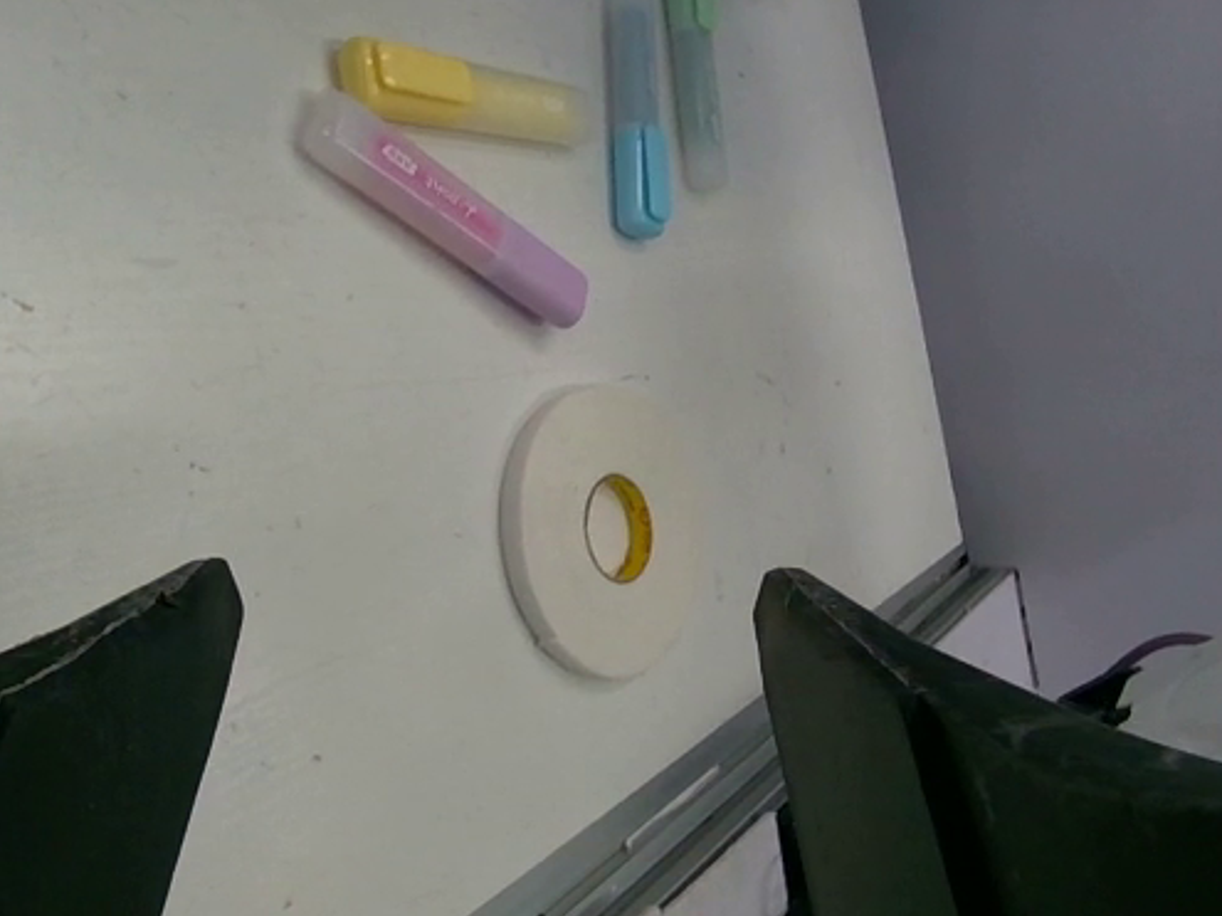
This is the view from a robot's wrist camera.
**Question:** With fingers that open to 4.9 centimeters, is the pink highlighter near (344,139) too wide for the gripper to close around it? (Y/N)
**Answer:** N

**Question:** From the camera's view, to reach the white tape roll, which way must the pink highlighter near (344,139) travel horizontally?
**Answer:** right

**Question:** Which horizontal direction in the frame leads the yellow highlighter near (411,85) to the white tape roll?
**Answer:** right

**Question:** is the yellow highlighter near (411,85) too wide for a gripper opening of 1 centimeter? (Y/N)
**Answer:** Y

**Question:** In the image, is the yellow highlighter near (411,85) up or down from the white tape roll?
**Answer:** up

